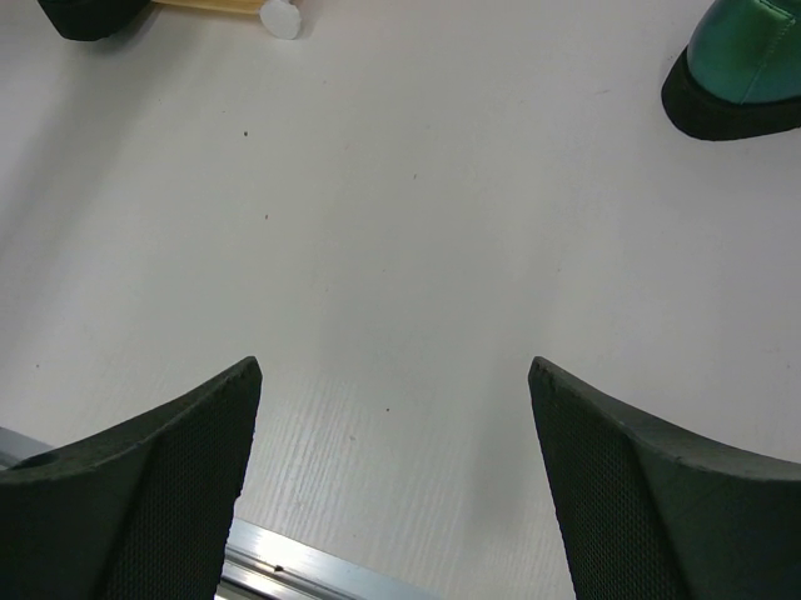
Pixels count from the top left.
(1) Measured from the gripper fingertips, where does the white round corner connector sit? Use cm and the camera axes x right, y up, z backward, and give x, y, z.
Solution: [-10.1, 27.2, -28.3]
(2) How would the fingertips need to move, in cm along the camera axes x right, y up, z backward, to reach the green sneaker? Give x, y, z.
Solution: [21.9, 16.0, -16.5]
